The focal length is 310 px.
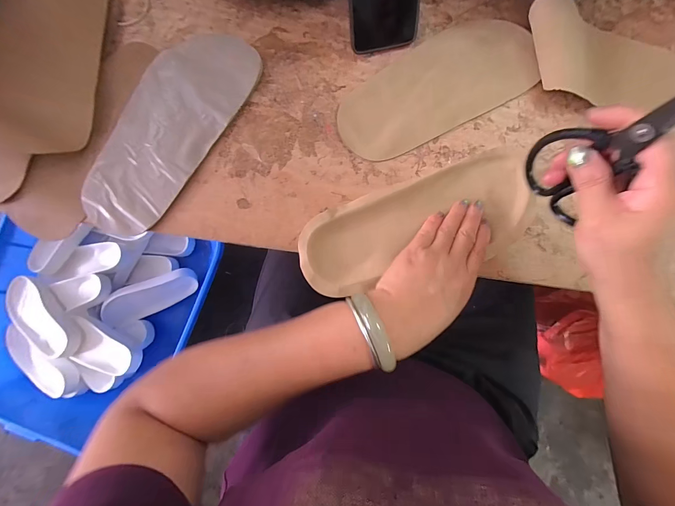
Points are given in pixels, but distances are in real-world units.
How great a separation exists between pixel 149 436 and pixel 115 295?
0.672m

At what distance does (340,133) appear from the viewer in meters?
0.353

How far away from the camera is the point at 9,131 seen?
1.023 feet

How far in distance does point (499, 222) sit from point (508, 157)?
0.229ft

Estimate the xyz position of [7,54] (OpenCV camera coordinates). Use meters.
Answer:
(-0.364, -0.219, 0.339)

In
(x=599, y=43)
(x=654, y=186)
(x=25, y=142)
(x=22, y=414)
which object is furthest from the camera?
(x=22, y=414)

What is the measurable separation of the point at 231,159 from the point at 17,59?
255mm

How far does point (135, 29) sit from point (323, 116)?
248mm

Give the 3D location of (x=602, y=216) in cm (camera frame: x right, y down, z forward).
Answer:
(19.1, -2.6, 22.1)

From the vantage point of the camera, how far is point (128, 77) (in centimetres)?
35.5

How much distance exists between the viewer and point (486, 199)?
1.080 ft

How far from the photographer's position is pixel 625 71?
36.8 centimetres

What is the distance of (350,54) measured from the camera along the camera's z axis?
14.46 inches

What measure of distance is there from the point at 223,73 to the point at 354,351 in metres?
0.340

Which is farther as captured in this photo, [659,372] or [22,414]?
[22,414]

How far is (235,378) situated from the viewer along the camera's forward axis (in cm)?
25.1

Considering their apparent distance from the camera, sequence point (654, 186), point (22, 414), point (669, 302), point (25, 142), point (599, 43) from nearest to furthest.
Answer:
point (654, 186) < point (669, 302) < point (25, 142) < point (599, 43) < point (22, 414)

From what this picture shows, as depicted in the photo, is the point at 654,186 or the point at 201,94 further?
the point at 201,94

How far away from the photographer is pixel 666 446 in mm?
242

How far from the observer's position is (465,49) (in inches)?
14.31

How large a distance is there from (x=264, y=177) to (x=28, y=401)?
0.900 meters

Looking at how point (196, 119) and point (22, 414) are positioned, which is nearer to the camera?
point (196, 119)

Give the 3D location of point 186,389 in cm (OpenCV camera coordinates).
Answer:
(-12.3, 11.1, 25.0)
